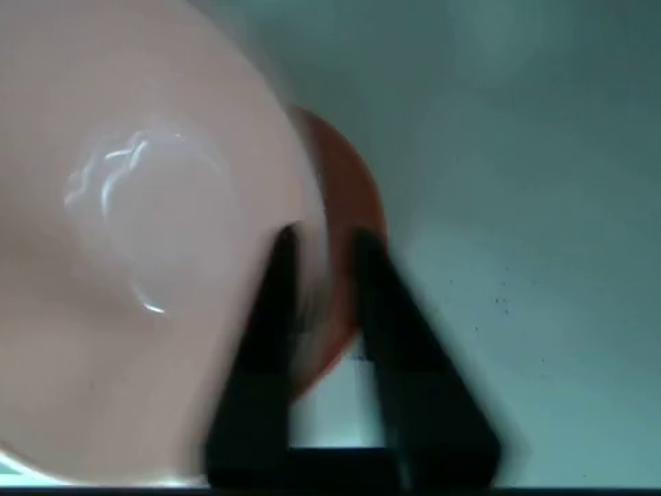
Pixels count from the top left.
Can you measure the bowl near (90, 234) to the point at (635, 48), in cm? 23.4 cm
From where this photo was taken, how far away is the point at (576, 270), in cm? 16.1 cm
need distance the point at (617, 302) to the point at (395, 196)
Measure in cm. 8.3 cm
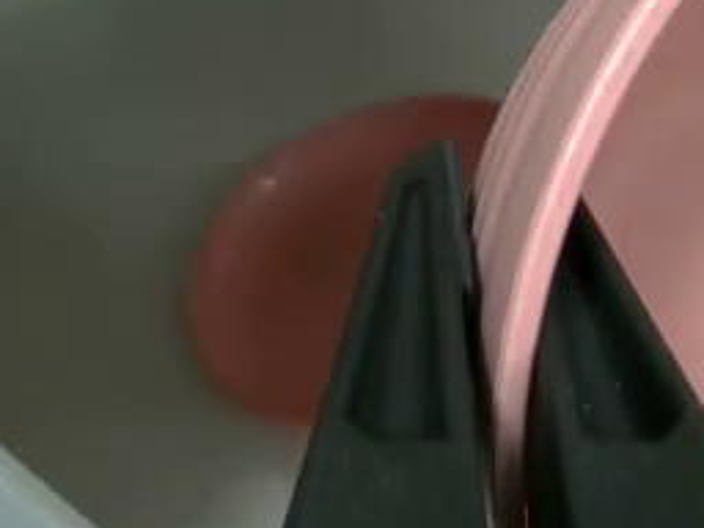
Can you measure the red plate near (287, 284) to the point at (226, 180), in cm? 8.9 cm
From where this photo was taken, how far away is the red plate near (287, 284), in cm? 35.2 cm
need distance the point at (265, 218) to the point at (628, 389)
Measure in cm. 29.9 cm
